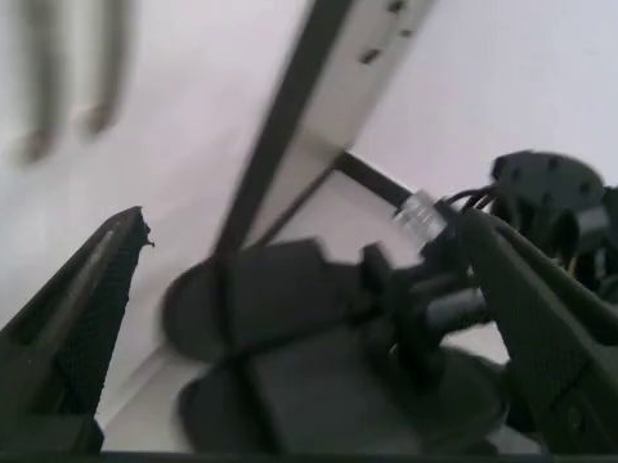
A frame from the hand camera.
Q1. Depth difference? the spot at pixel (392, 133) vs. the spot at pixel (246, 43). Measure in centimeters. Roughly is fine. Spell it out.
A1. one hundred four centimetres

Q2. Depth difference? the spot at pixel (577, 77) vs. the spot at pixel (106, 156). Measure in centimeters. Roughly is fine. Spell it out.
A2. ninety-two centimetres

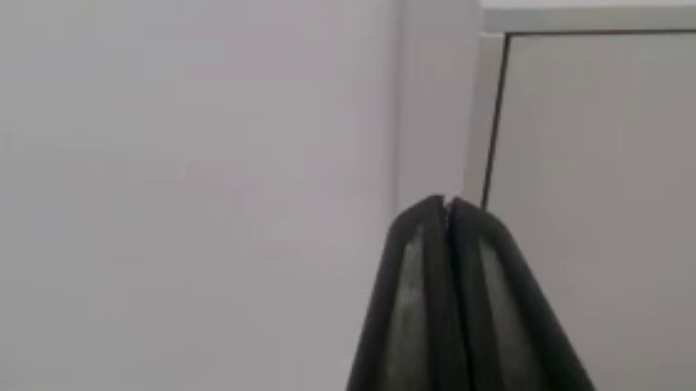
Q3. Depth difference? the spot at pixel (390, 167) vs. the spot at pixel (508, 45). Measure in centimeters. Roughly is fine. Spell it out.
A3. forty-four centimetres

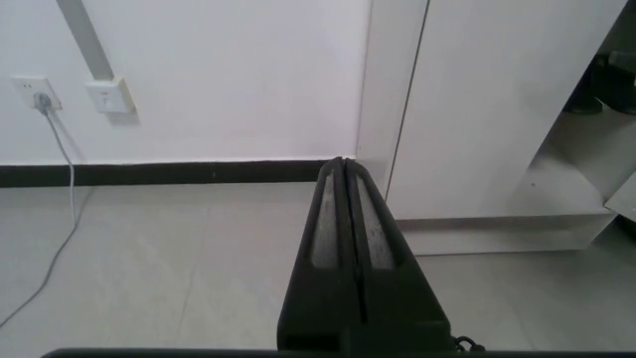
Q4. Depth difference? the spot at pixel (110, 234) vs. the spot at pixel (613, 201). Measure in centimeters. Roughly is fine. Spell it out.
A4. twelve centimetres

